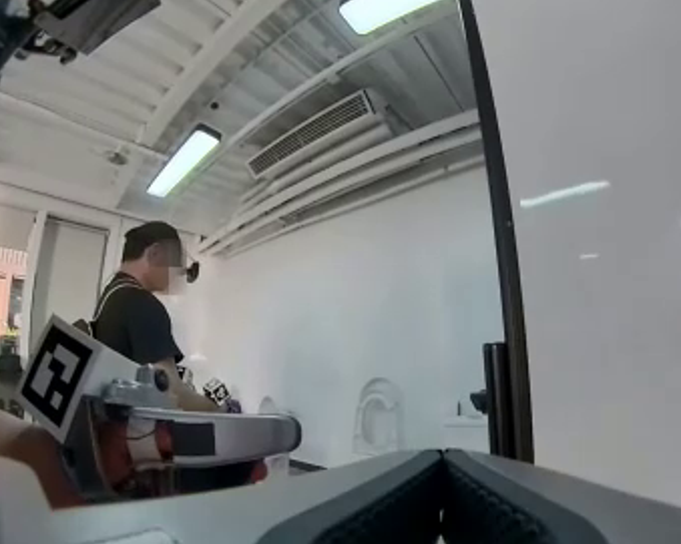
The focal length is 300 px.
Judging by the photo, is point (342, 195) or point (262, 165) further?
point (342, 195)

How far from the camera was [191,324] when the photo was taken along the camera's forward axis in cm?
401.9

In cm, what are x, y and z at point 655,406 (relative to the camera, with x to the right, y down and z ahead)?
(24.1, 10.7, 13.9)

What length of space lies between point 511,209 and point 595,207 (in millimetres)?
82

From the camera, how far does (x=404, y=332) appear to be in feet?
7.342

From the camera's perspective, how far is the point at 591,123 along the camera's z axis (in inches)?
8.49

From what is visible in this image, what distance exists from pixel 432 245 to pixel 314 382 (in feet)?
5.474

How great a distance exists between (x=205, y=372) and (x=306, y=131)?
326.7 centimetres

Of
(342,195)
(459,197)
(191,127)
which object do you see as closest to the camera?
(459,197)

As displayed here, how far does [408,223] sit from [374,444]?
1.671 metres

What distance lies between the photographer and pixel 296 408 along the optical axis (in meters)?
2.936

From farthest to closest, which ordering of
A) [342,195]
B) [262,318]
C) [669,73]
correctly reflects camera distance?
[262,318] > [342,195] > [669,73]

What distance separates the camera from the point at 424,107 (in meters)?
2.060

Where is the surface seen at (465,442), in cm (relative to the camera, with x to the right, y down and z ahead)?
(64.0, 95.4, 142.1)

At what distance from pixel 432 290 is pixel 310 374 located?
1.474m

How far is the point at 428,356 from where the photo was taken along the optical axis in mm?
2055

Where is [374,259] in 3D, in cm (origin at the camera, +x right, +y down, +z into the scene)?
(28.1, -10.4, 257.7)

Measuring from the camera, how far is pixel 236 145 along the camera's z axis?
2.560 metres

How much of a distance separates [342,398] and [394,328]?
2.675ft

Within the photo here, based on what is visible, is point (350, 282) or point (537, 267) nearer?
point (537, 267)

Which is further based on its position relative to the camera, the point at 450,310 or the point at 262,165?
the point at 262,165

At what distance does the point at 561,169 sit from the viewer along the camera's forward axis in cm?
23.2

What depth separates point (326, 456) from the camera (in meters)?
2.567
